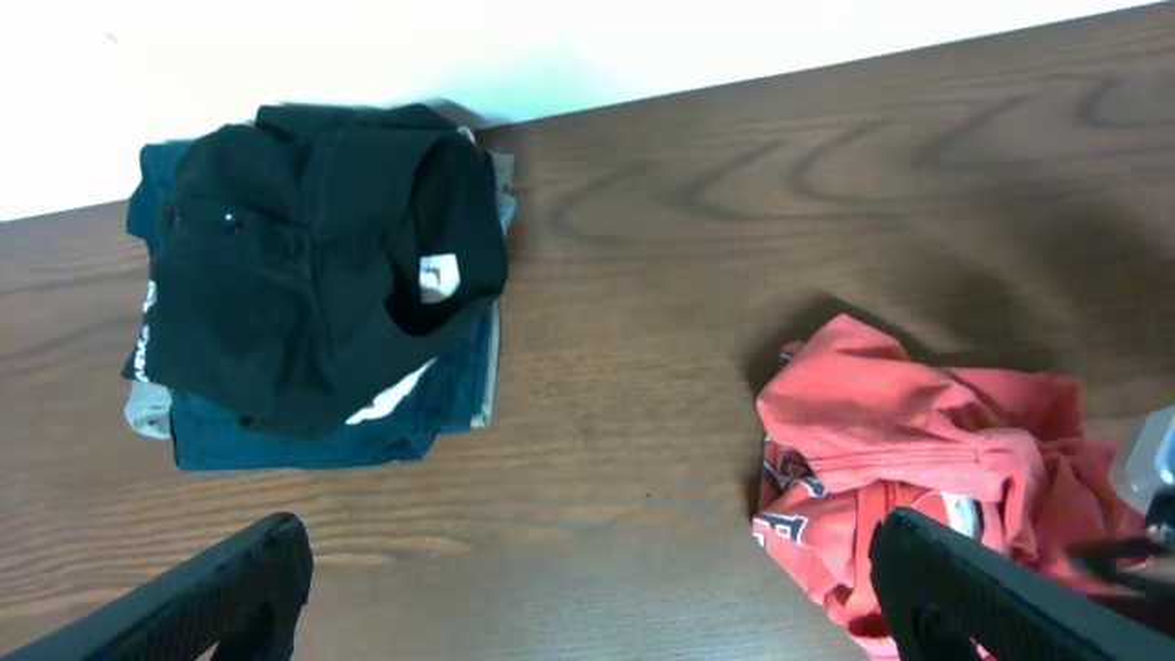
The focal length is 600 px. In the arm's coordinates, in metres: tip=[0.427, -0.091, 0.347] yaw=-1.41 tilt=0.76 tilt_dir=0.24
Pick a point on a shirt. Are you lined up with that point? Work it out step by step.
Shirt: at (918, 458)
Spot straight below the gripper: (626, 521)
Offset right in the image ≈ 0.166 m
Offset up in the image ≈ 0.036 m
Image right, in the arm's axes = (cos(yaw), sin(yaw)) = (cos(-1.41), sin(-1.41)) = (0.160, -0.987)
Image up, in the arm's axes = (-sin(yaw), cos(yaw)) = (0.987, 0.160)
Move = offset right × image right + offset up × image up = 0.166 × (0.160, -0.987) + 0.036 × (0.987, 0.160) = (0.062, -0.158) m
Target = tip + move = (0.427, -0.091) + (0.062, -0.158) = (0.489, -0.249) m
Distance to move = √(0.062² + (-0.158)²) = 0.170 m
Lined up (within 0.02 m)? 0.170 ≥ 0.02, so no
